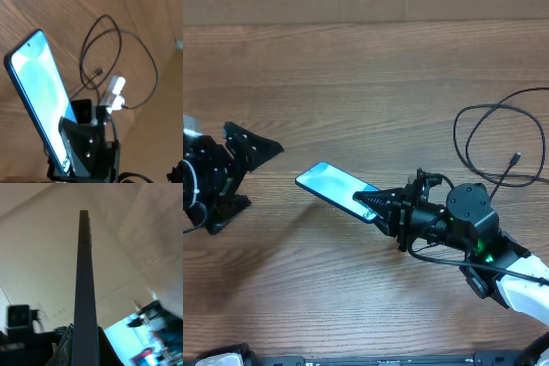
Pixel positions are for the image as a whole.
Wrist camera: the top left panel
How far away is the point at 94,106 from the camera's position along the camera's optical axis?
0.350 metres

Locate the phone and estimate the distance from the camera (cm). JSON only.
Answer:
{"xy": [40, 90], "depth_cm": 21.6}

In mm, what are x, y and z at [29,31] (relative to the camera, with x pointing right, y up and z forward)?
(-119, 115, 398)

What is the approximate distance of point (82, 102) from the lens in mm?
351

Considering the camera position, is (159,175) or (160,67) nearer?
(159,175)

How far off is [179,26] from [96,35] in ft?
1.730

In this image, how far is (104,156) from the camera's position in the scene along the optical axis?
0.300 meters

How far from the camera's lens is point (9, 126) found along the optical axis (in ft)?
1.481

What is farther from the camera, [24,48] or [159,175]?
[159,175]

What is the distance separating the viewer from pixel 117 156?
30.4cm

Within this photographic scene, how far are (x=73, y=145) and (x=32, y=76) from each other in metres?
0.102

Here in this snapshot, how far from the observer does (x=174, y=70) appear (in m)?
1.109

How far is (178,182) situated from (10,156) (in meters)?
0.474

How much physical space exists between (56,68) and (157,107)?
900mm

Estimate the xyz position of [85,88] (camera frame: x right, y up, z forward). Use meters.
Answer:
(-0.020, 0.008, 0.631)

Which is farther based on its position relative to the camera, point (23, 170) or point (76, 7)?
point (23, 170)

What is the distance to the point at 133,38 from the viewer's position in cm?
73.8

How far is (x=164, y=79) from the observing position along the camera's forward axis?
43.76 inches
